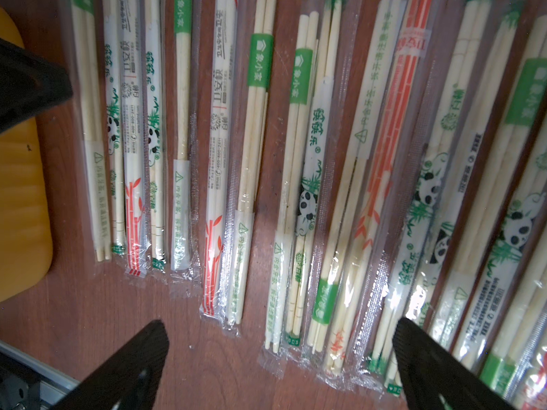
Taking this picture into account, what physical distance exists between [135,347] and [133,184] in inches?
4.99

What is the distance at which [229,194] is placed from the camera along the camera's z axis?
15.6cm

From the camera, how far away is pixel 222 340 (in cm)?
17.9

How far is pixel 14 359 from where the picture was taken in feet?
0.841

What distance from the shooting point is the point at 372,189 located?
12.6 centimetres

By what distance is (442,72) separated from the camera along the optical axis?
112 millimetres

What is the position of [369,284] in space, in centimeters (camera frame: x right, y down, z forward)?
(5.8, 4.4, 13.7)

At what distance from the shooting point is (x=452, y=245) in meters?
0.122

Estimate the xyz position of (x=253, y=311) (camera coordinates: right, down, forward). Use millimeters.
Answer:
(-14, 71, 169)

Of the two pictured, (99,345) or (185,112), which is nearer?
(185,112)

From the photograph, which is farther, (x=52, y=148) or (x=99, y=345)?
(x=99, y=345)

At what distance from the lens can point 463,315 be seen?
125 millimetres

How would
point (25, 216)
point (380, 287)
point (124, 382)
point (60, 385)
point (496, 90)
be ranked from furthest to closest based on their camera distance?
point (60, 385) > point (25, 216) > point (380, 287) > point (496, 90) > point (124, 382)

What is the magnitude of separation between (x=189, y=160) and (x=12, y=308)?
26.0cm

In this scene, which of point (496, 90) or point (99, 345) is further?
point (99, 345)

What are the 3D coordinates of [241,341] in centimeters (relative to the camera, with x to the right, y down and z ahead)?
(-2.3, 9.3, 17.4)

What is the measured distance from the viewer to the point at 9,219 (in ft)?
0.571

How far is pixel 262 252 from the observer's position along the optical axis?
160mm

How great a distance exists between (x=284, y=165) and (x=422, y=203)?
78 mm

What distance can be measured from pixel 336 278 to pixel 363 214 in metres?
0.040

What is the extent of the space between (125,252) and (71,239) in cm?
5.9

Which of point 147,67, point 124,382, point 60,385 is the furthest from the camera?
point 60,385

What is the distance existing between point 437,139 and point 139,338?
0.151m
